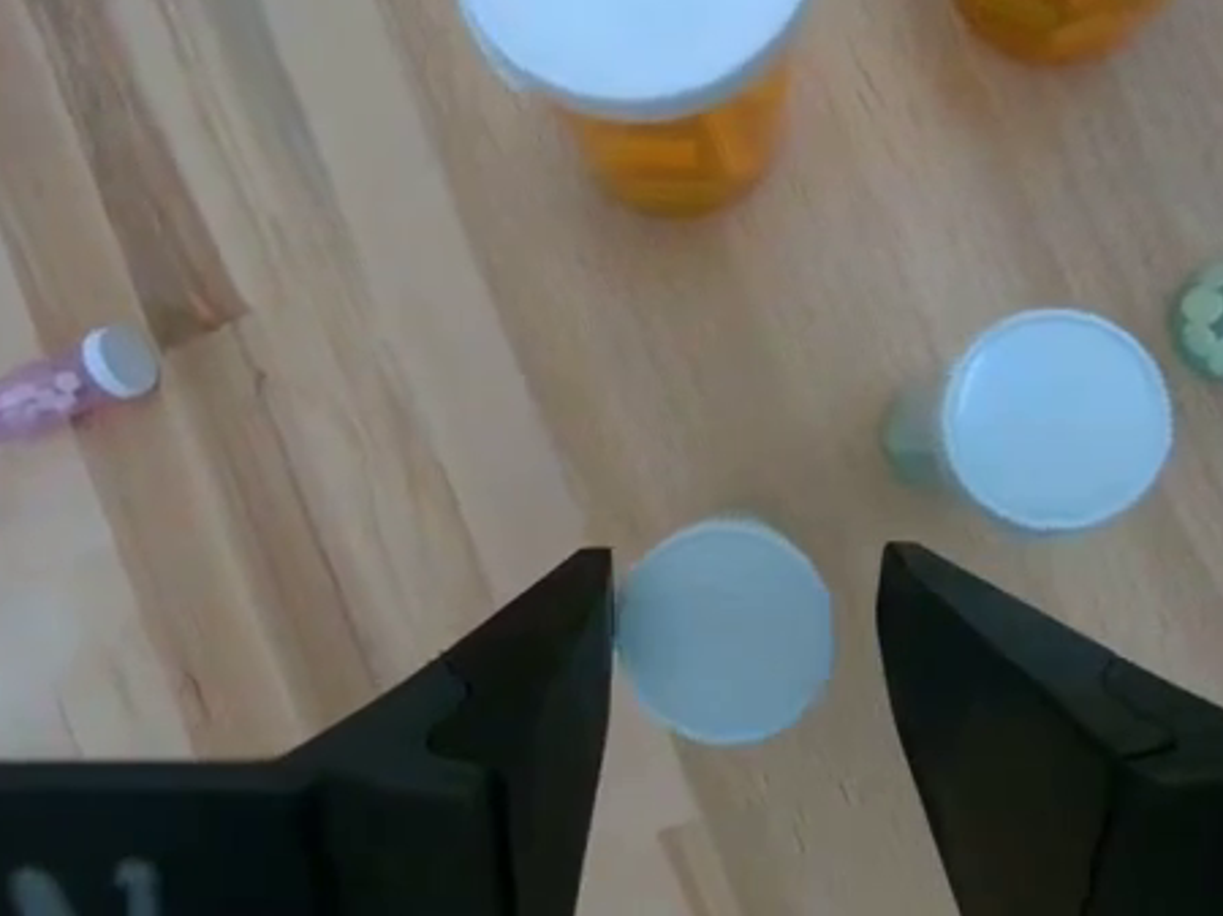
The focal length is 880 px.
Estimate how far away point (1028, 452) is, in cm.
10.0
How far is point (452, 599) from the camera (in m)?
0.320
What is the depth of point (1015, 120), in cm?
16.0
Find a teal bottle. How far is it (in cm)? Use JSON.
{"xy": [721, 629], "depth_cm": 10.1}
